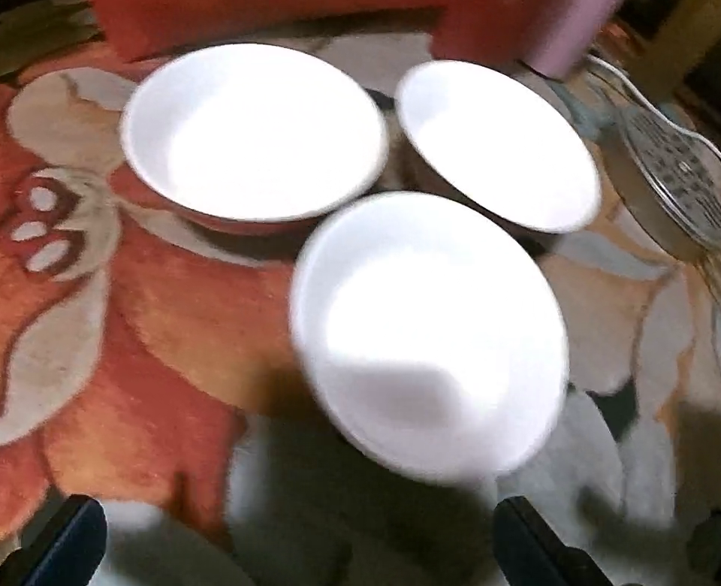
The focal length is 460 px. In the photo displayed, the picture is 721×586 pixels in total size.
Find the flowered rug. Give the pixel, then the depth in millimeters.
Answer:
[5,349], 159 millimeters

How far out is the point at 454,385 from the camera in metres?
0.192

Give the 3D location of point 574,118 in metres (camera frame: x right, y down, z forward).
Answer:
(0.180, -0.151, 0.342)

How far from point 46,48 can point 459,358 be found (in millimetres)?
337

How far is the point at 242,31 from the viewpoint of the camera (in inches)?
10.71

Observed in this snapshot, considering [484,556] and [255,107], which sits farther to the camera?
[255,107]

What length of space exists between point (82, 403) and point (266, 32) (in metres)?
0.267

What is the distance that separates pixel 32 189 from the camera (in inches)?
7.64

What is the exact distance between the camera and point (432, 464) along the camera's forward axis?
145 mm

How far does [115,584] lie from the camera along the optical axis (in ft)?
0.437

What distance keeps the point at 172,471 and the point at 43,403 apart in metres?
0.064

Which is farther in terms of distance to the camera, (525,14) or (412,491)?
(525,14)

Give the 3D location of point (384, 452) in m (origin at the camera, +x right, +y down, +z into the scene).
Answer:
(0.008, 0.050, 0.140)

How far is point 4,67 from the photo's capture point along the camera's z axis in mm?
227

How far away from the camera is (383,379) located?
0.185 meters

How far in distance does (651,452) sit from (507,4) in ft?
0.960

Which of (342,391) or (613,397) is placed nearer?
(342,391)

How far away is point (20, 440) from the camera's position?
0.145 metres
